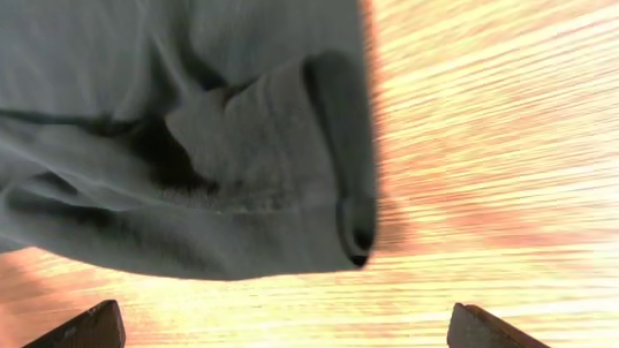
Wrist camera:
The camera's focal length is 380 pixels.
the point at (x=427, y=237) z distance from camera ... 14.6 cm.
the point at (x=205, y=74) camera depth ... 15.8 cm.
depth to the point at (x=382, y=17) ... 12.8 cm.
